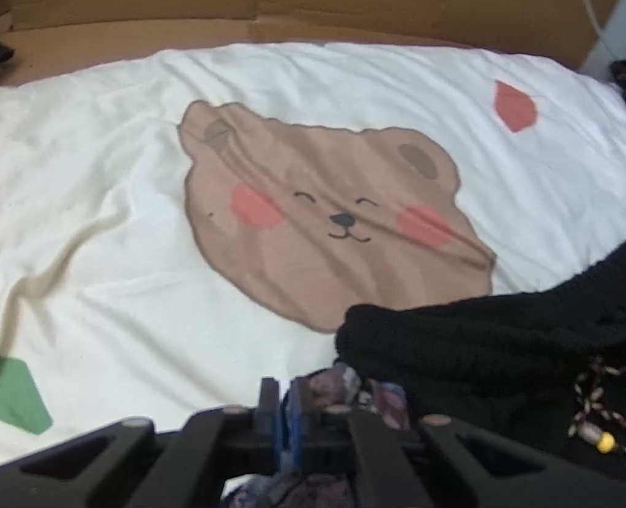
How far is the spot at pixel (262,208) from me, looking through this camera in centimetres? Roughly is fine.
27
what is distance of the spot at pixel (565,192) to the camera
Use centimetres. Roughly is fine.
34
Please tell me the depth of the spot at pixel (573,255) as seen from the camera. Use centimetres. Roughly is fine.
30
